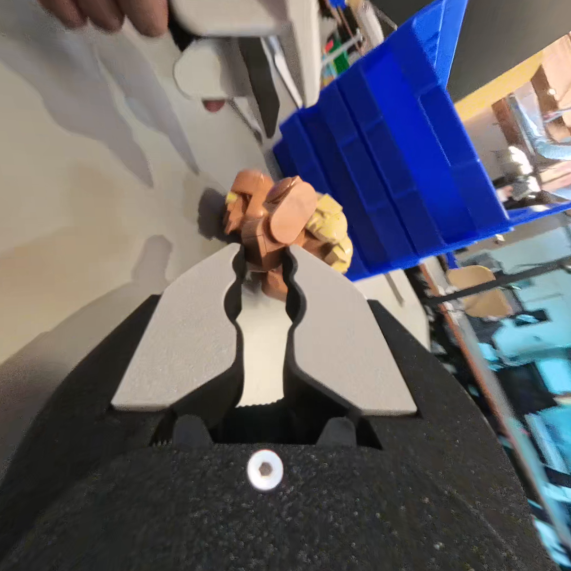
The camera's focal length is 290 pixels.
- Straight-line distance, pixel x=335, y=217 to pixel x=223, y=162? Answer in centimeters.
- 12.5 centimeters.
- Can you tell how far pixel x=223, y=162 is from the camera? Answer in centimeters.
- 26.0 centimeters.
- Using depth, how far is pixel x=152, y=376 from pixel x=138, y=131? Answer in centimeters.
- 18.6 centimeters.
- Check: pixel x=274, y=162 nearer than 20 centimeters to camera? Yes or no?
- No.
